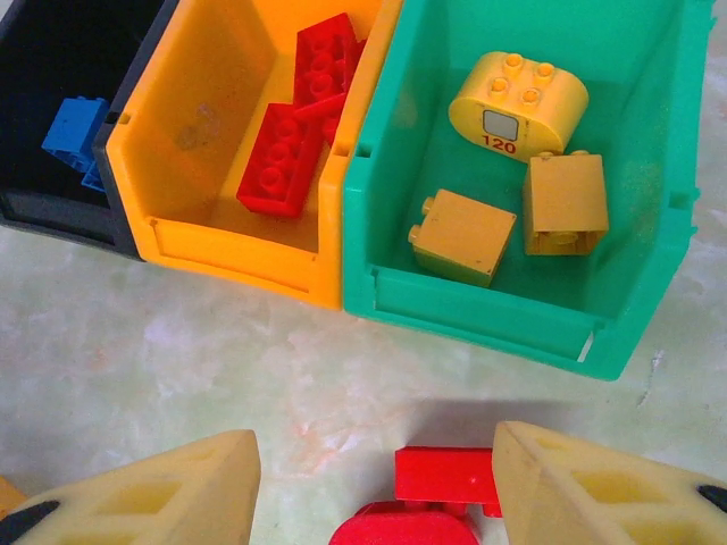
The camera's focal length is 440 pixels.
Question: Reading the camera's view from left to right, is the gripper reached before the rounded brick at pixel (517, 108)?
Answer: yes

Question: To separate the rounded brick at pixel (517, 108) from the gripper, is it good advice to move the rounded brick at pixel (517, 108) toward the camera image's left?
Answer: no

